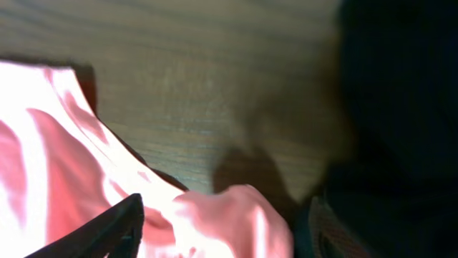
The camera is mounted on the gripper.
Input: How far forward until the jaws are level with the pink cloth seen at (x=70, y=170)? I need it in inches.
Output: Roughly 3.4 in ahead of the tips.
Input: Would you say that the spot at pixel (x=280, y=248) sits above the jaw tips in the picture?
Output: No.
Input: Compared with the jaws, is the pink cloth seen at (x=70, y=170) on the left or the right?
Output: Easy: left.
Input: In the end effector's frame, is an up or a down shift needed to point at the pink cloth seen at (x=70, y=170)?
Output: The gripper should go down.
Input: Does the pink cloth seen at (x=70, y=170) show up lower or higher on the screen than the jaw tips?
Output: The pink cloth seen at (x=70, y=170) is higher in the photo.
